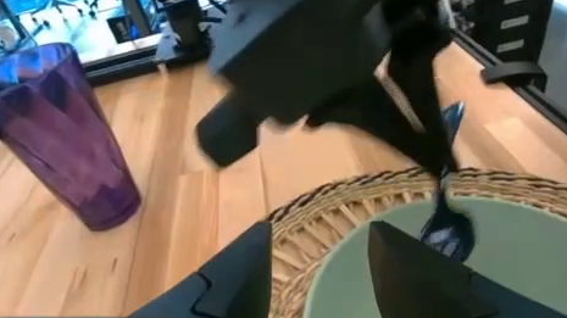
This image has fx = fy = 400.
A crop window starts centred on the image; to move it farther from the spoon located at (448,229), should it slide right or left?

left

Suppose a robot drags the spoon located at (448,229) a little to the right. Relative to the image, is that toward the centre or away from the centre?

away from the centre

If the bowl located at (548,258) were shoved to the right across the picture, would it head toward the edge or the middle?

the edge

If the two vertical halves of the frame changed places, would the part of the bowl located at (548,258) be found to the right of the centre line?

no

